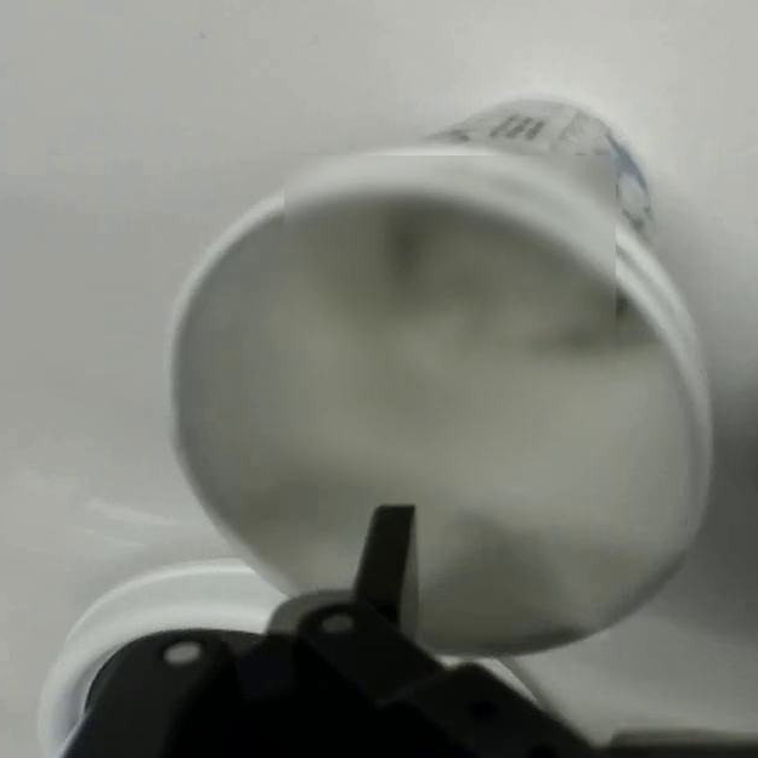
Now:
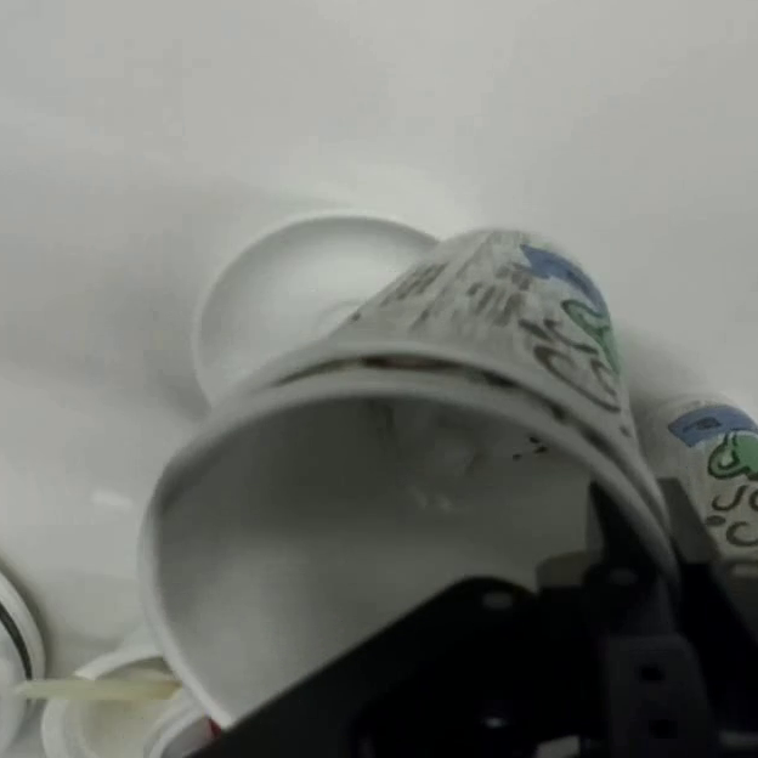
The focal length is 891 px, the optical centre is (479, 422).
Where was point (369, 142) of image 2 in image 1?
out of view
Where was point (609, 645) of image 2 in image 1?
on the gripper
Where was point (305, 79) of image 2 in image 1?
out of view
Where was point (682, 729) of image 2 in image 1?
on the gripper
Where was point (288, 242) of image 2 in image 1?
out of view
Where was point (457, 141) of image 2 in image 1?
out of view
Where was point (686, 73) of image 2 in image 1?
out of view
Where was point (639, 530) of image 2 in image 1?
on the gripper
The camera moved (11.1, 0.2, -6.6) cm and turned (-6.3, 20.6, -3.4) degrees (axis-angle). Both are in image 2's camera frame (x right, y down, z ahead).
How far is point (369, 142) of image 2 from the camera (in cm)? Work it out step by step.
In image 1: out of view, so can't triangulate
Estimated depth: about 30.3 cm
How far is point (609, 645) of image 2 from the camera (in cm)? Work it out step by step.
In image 1: it moves with the camera, so can't triangulate
Estimated depth: about 10.3 cm
